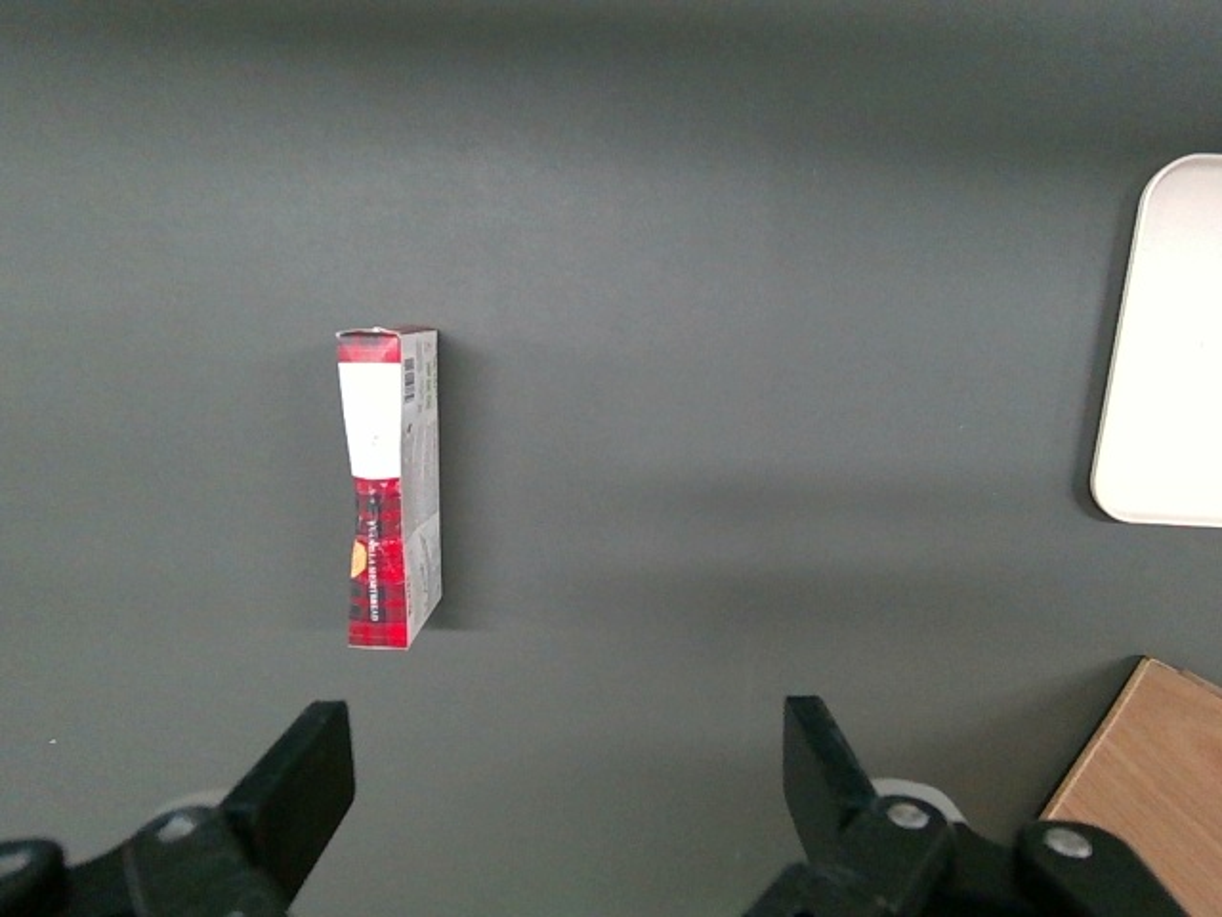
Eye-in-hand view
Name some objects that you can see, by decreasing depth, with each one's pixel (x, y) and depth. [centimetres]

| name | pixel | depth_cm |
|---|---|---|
| white plastic tray | [1159, 440] | 54.0 |
| brown wooden block | [1150, 776] | 53.4 |
| red and white box | [388, 377] | 43.0 |

